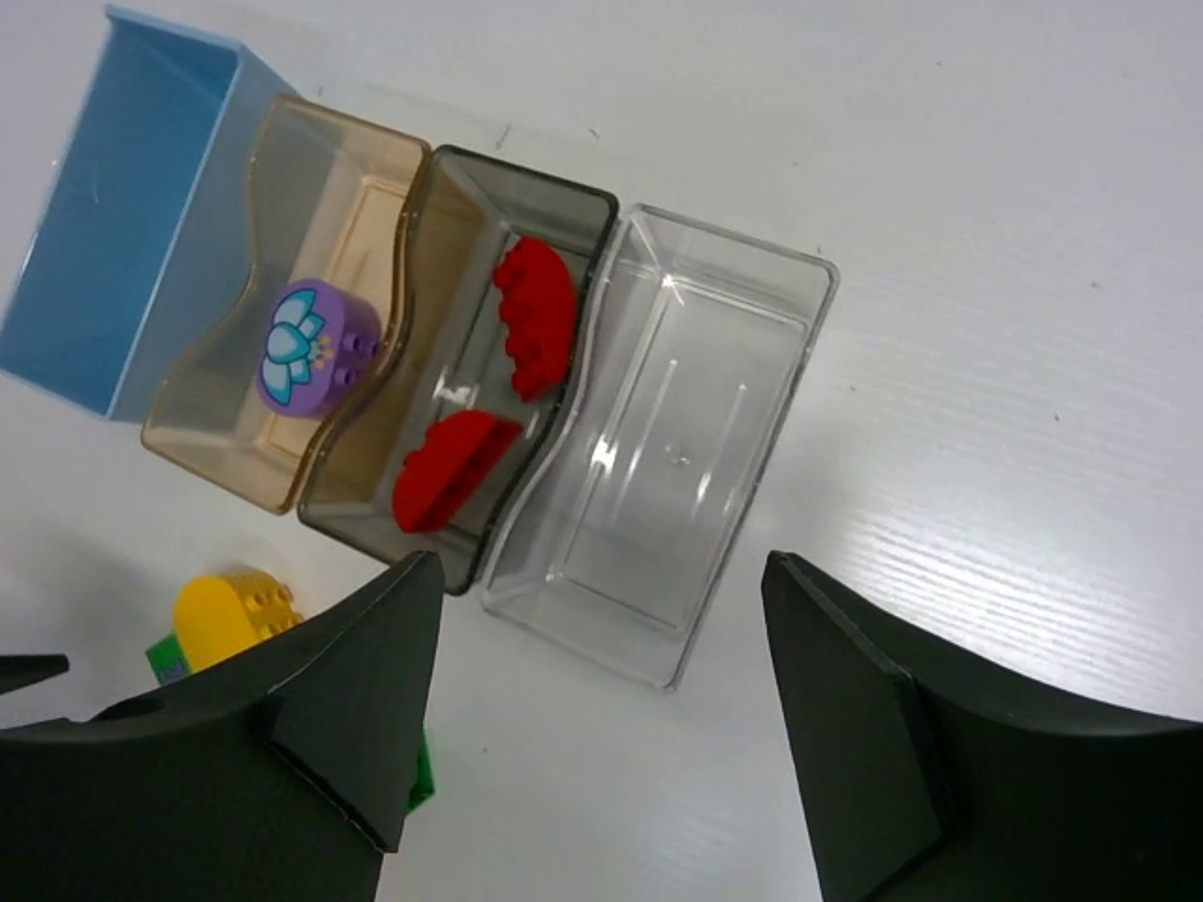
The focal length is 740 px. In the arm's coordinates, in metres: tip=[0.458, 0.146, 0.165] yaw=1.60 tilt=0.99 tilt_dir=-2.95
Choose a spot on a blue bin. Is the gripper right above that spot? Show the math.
Blue bin: at (140, 254)
Spot straight below the gripper: (703, 556)
Error right in the image ≈ -0.275 m
Error up in the image ≈ 0.152 m
Image right, in the arm's axes = (cos(yaw), sin(yaw)) = (cos(1.60), sin(1.60)) = (-0.029, 1.000)
Image up, in the arm's axes = (-sin(yaw), cos(yaw)) = (-1.000, -0.029)
Move = error right × image right + error up × image up = -0.275 × (-0.029, 1.000) + 0.152 × (-1.000, -0.029) = (-0.144, -0.279) m
Target = tip + move = (0.458, 0.146) + (-0.144, -0.279) = (0.314, -0.133) m
Length of the move = √((-0.144)² + (-0.279)²) = 0.314 m
Lined up (within 0.02 m)? 0.314 ≥ 0.02, so no
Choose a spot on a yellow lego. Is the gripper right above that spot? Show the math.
Yellow lego: at (228, 615)
Spot straight below the gripper: (703, 556)
Error right in the image ≈ -0.213 m
Error up in the image ≈ -0.025 m
Image right, in the arm's axes = (cos(yaw), sin(yaw)) = (cos(1.60), sin(1.60)) = (-0.029, 1.000)
Image up, in the arm's axes = (-sin(yaw), cos(yaw)) = (-1.000, -0.029)
Move = error right × image right + error up × image up = -0.213 × (-0.029, 1.000) + (-0.025) × (-1.000, -0.029) = (0.031, -0.212) m
Target = tip + move = (0.458, 0.146) + (0.031, -0.212) = (0.489, -0.066) m
Length of the move = √(0.031² + (-0.212)²) = 0.214 m
Lined up (within 0.02 m)? 0.214 ≥ 0.02, so no
